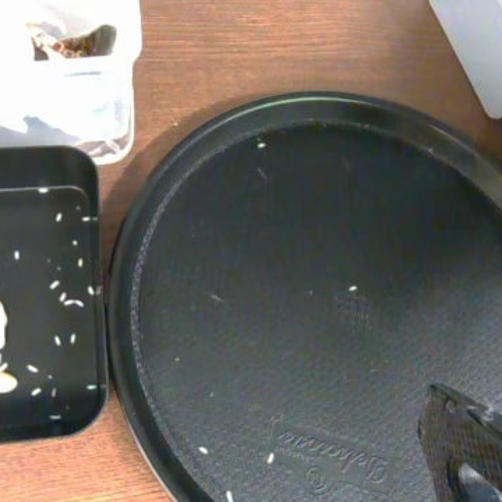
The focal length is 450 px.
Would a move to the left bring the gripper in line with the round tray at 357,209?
No

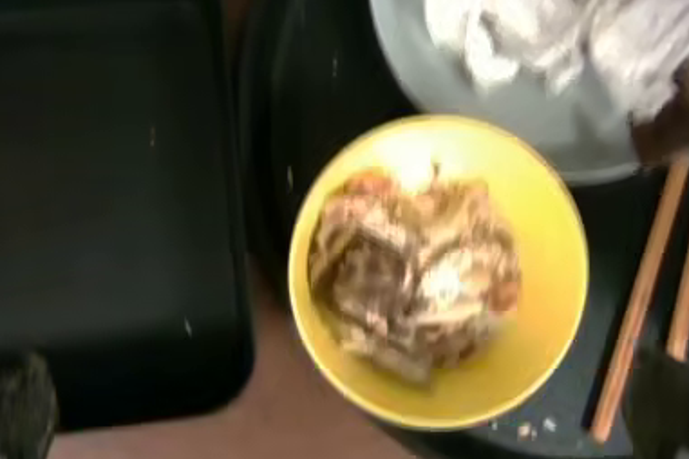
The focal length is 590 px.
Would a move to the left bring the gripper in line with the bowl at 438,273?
No

